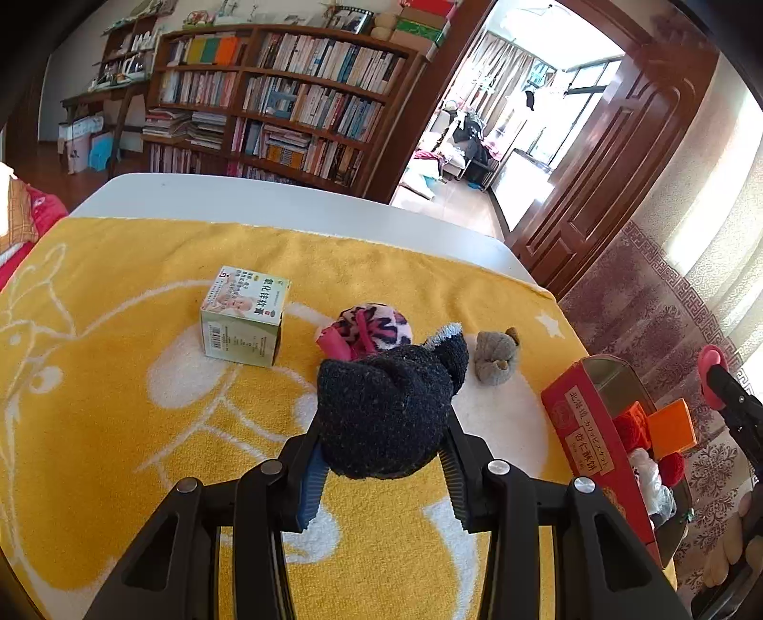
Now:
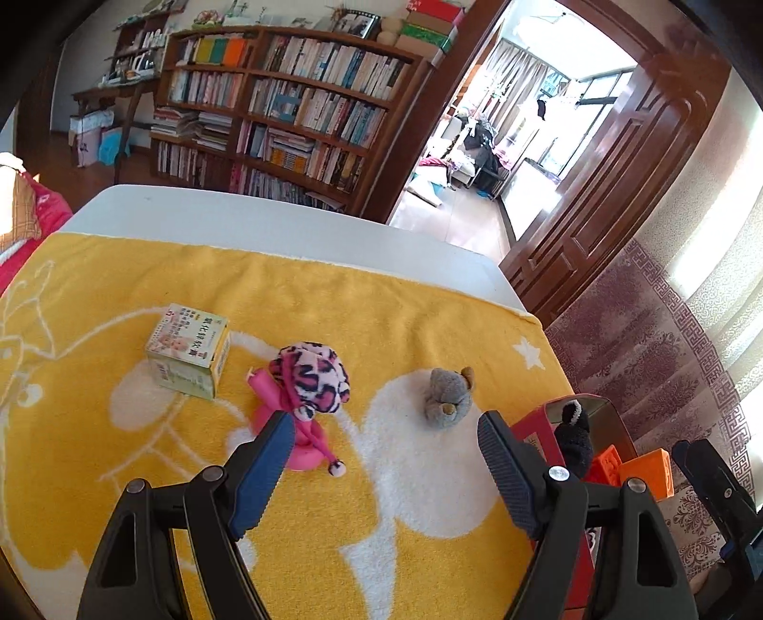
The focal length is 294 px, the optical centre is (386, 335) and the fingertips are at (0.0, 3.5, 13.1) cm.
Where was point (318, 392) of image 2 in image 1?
[397, 344]
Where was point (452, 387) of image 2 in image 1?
[502, 344]
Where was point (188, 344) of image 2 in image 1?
[251, 303]
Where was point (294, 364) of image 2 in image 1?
[370, 318]
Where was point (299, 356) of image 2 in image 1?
[374, 311]
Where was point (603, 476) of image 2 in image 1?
[636, 426]
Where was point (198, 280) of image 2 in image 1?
[234, 254]
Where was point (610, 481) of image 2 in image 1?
[642, 431]
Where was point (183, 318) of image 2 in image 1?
[240, 279]
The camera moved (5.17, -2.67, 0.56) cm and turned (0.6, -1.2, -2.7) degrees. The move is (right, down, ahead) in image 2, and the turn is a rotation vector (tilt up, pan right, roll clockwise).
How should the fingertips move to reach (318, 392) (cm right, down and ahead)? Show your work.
Same point in image 1: (397, 344)
Lens distortion: small
Without the rotation = (397, 344) rotated by (-0.6, 1.2, 2.7) degrees = (403, 348)
Parallax in x = 403 - 318 = 85 px
Pixels from centre = 403 - 386 = 17 px
Depth = (focal length * move right - pixels from centre * move ahead) / parallax = (294 * 5.17 - 17 * 0.56) / 85 = (1519.98 - 9.52) / 85 = 1510.46 / 85 = 17.8 cm
Right of the camera ≈ -4.3 cm
Down from the camera ≈ 3.5 cm
From the fingertips = (right, down, depth) - fingertips = (-4.3, 3.5, 17.8) - (0.0, 3.5, 13.1) = (-4.3, 0.0, 4.7) cm
If I closed now, would that point be between the fingertips? no
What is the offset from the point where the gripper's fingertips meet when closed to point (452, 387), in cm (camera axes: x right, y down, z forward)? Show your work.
Same point in image 1: (502, 344)
Lens distortion: too large to triangulate
Estimated depth ≈ 23.5 cm
Right of the camera = (x - centre x) * depth / focal length = (452 - 386) * 23.5 / 294 = 5.3 cm
Down from the camera = (y - centre y) * depth / focal length = (387 - 335) * 23.5 / 294 = 4.2 cm
From the fingertips = (right, down, depth) - fingertips = (5.3, 4.2, 23.5) - (0.0, 3.5, 13.1) = (5.3, 0.7, 10.4) cm
If I closed now, would that point be between the fingertips? no
